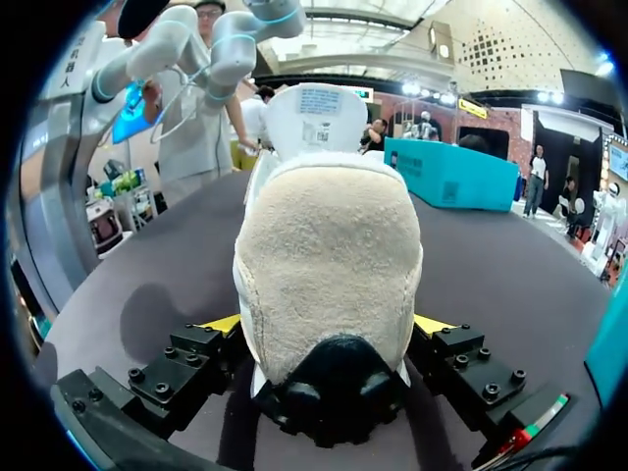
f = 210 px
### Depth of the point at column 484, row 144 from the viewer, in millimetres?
931 mm.

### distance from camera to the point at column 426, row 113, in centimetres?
365.1 cm.

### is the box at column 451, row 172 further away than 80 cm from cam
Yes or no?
No.

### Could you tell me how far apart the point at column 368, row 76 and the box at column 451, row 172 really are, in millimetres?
5885 mm.

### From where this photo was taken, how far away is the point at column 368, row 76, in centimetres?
422.2 cm.

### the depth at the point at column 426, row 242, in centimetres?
26.4 cm.

